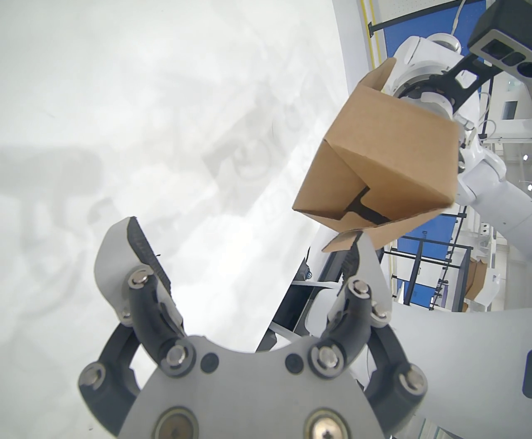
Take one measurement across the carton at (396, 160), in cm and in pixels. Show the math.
Real span ~ 7.9 cm
Opposite edges: (330, 127), (456, 191)
Span in pixels = sqrt((456 - 330)**2 + (191 - 127)**2) = 141 px
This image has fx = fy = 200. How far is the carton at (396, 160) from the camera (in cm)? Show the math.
Depth = focal length * real span / span in pixels = 200 * 7.9 / 141 = 11.2 cm
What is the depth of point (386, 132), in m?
0.12
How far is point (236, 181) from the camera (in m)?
0.29
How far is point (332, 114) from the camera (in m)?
0.47
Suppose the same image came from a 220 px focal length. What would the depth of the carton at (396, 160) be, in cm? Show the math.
Depth = focal length * real span / span in pixels = 220 * 7.9 / 141 = 12.3 cm
